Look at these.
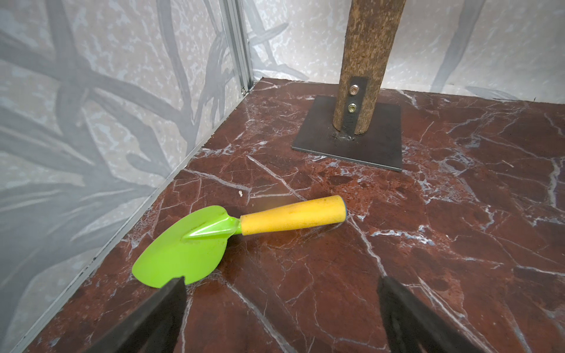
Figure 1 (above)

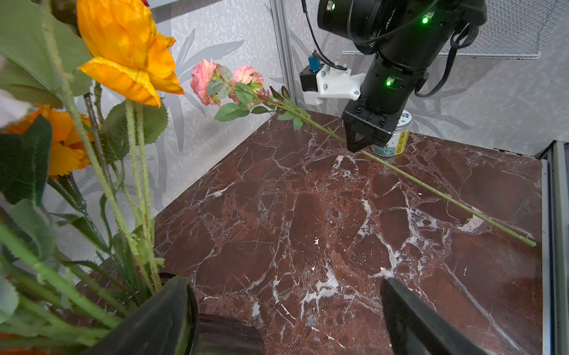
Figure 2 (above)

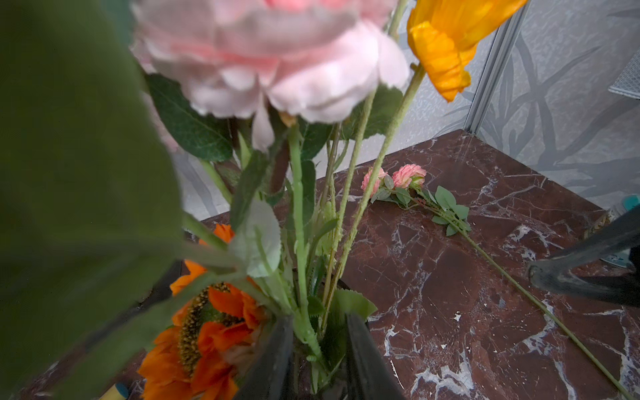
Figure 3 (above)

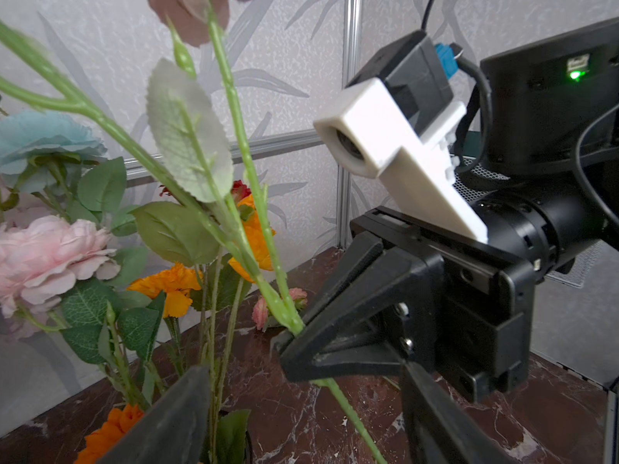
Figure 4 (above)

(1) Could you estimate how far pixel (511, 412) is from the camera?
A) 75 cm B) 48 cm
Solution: B) 48 cm
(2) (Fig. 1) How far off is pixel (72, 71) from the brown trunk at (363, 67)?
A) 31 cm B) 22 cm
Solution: A) 31 cm
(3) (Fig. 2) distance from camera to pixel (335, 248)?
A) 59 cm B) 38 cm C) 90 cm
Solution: B) 38 cm
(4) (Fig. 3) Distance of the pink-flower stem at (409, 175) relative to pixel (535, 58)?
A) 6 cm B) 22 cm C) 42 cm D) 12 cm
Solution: C) 42 cm
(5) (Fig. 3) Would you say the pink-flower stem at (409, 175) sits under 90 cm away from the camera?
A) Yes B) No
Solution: A) Yes
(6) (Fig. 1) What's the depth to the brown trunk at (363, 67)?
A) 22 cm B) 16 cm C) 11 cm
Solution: A) 22 cm
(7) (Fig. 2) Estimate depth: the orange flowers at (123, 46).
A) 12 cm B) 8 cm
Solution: A) 12 cm
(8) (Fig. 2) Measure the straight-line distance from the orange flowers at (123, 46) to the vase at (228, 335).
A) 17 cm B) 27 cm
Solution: B) 27 cm
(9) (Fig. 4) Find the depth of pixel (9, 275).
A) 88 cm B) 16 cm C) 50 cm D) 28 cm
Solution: B) 16 cm
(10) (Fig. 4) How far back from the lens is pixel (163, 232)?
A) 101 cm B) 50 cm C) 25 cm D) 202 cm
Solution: C) 25 cm
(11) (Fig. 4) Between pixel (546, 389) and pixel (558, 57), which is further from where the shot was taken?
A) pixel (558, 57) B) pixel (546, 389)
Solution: B) pixel (546, 389)
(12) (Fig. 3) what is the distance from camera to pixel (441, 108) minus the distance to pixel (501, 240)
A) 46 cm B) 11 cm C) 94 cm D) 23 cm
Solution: D) 23 cm
